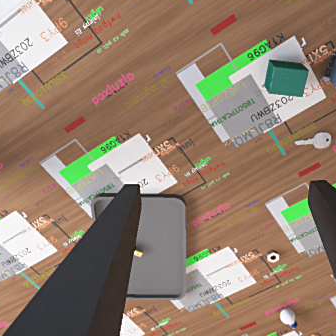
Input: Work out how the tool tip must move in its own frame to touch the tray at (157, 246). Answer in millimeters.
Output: left by 72mm, down by 301mm and forward by 315mm
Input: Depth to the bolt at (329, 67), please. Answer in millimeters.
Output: around 439mm
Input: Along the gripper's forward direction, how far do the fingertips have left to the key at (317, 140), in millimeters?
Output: around 313mm
